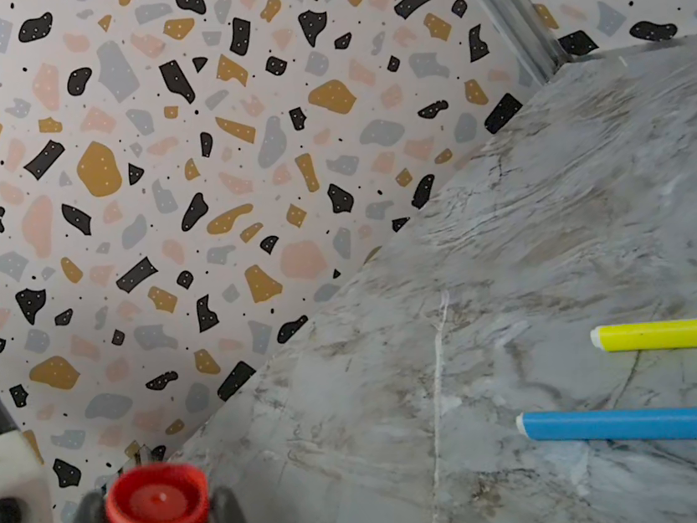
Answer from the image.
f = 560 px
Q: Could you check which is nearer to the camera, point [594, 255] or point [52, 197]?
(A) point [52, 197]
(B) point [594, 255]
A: B
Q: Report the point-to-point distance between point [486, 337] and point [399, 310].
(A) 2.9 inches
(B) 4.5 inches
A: B
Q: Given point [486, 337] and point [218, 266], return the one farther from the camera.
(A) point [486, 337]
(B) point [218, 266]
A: B
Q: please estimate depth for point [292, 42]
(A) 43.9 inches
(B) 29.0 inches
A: B
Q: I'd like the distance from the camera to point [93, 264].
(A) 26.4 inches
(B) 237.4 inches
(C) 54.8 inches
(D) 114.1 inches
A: A
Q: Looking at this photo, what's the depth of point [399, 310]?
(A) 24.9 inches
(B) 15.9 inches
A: A
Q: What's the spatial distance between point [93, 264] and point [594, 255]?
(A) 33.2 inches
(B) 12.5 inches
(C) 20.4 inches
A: C
